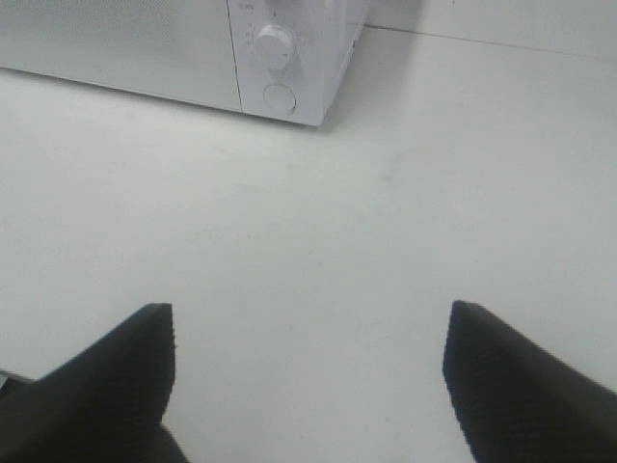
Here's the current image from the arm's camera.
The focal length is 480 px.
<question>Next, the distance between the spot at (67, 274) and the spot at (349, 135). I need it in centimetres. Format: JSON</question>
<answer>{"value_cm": 31.2}</answer>
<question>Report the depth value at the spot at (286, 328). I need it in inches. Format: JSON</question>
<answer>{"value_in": 15.2}</answer>
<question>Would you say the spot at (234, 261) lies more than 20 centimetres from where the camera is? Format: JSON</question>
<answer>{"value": true}</answer>
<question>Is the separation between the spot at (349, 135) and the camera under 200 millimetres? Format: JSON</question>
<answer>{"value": false}</answer>
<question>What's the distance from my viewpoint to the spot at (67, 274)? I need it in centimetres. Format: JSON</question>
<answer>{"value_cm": 42.6}</answer>
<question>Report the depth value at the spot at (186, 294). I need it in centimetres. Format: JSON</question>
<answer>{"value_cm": 41.0}</answer>
